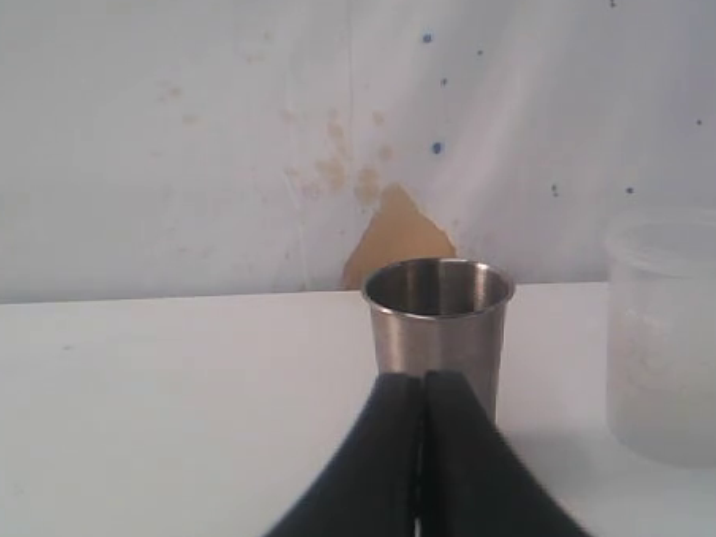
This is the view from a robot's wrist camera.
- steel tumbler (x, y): (441, 322)
